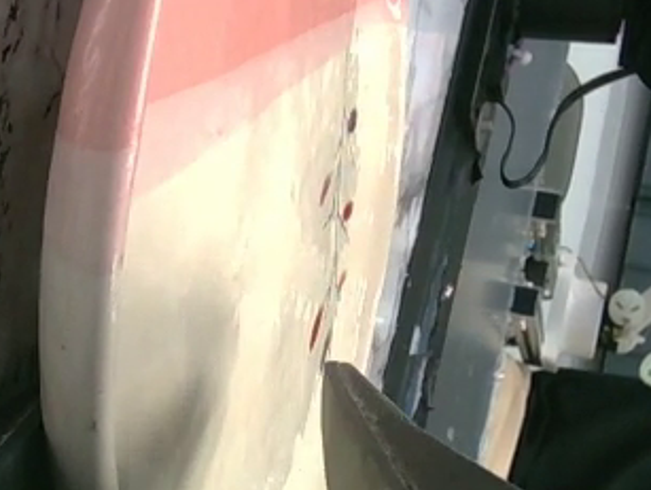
In camera coordinates, pixel (493,486) has a depth of 91 mm.
The distance from the camera to pixel (524,293) is 921 mm.
Pixel (599,321) and pixel (7,281) are 1117 mm apart.
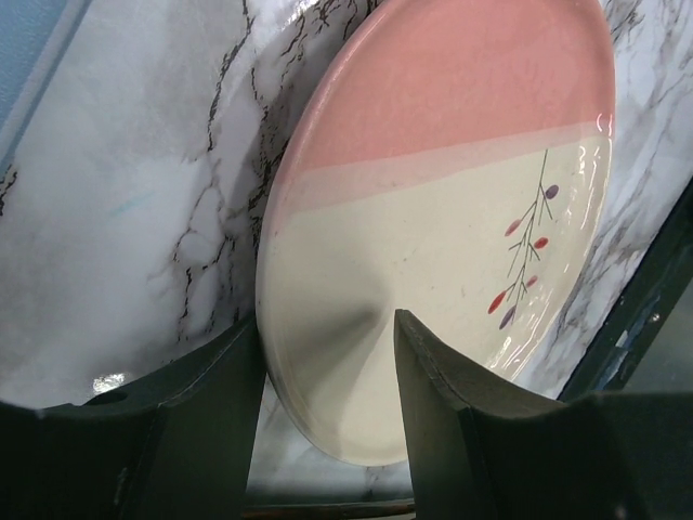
In camera coordinates, pixel (13,192) has a depth of 99 mm.
The distance from the camera to pixel (285,131) is 132 mm.
Pixel (415,117) and pixel (515,118) are 56 mm apart.
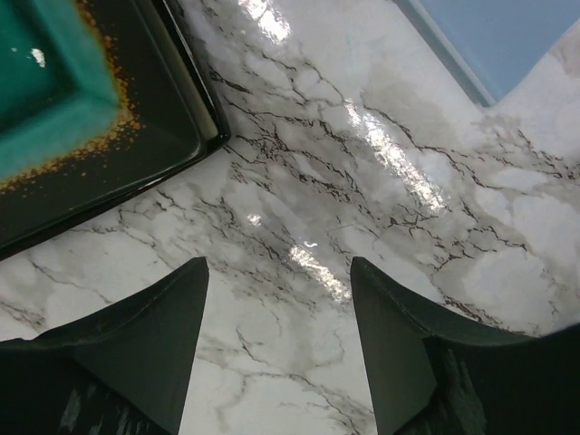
In camera coordinates, pixel (94,212) has a depth of 163 mm.
The distance from the camera to pixel (430,388) is 65 mm.
Pixel (9,279) and pixel (326,184) are 193 mm apart.
